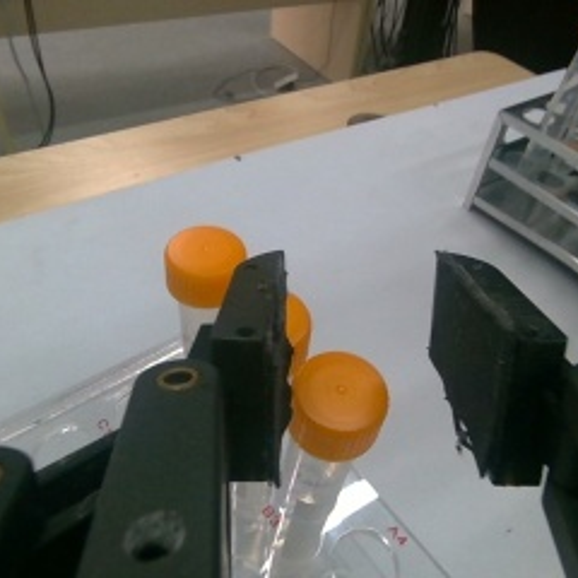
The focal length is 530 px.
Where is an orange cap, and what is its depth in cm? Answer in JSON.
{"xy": [340, 398], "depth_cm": 10.6}
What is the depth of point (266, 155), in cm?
38.4
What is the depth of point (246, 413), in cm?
7.8
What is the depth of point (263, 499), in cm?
14.3
